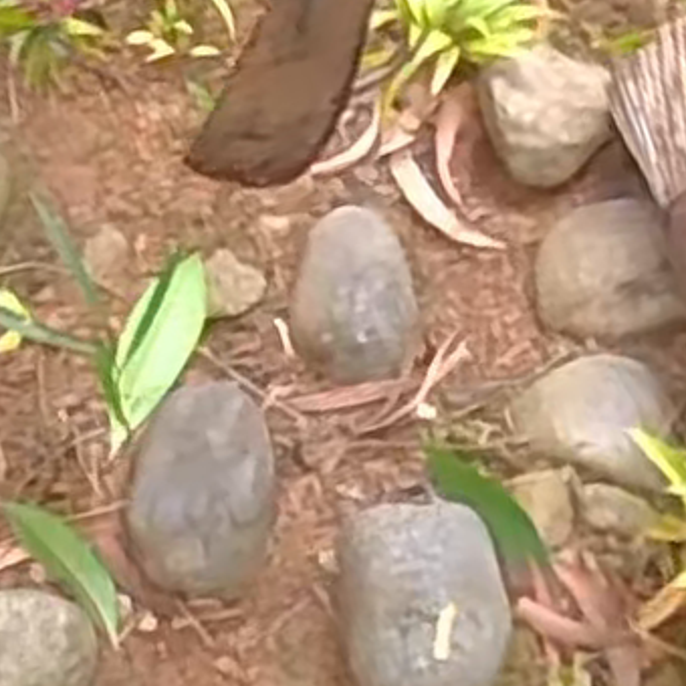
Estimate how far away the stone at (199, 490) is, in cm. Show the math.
Edges: (199, 381), (199, 597)
Actual size ≈ 11.0 cm
Size in the image = 597 − 381 = 216 px
Focal length ≈ 1390 px
Depth = focal length × actual size ÷ size in the image = 1390 × 11.0 ÷ 216 = 70.8 cm
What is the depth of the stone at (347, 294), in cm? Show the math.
Edges: (351, 205), (351, 384)
Actual size ≈ 9.9 cm
Size in the image = 384 − 205 = 179 px
Depth = focal length × actual size ÷ size in the image = 1390 × 9.9 ÷ 179 = 76.9 cm
